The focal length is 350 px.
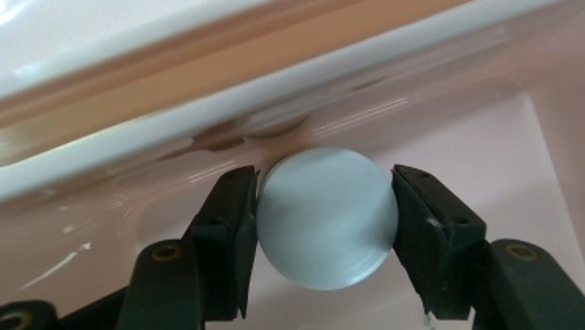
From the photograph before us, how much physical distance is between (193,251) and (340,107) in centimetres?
10.9

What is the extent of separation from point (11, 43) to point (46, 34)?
0.051 ft

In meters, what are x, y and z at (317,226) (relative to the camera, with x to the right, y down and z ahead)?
(0.007, 0.016, 0.092)

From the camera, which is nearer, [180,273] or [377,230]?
[180,273]

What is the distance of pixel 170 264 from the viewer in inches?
2.60

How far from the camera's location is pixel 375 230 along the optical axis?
94 millimetres

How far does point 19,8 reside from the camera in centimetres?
15.0

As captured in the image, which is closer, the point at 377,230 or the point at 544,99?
the point at 377,230

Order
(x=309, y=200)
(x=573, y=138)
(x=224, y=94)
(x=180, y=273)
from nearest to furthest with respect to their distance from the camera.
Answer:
1. (x=224, y=94)
2. (x=180, y=273)
3. (x=309, y=200)
4. (x=573, y=138)

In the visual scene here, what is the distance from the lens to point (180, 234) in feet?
0.527

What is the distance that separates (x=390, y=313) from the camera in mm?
169

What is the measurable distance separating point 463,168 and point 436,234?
0.107m

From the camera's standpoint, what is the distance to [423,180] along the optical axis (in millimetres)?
94

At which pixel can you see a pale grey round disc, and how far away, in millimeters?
[328, 218], 93 millimeters

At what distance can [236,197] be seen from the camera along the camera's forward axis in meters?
0.086

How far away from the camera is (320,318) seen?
0.167 m

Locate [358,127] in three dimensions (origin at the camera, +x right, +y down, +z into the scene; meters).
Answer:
(0.031, -0.018, 0.164)

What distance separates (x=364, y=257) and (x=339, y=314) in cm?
8.9
